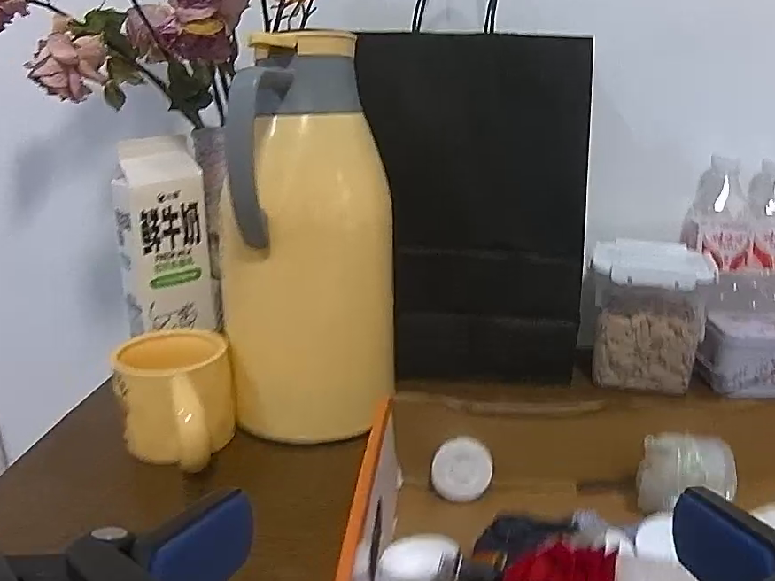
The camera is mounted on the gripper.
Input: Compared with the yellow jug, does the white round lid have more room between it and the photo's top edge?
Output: yes
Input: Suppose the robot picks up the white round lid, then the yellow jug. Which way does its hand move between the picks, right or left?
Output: left
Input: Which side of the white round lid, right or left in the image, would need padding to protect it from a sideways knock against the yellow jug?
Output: left
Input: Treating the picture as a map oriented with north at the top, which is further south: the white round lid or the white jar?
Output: the white jar
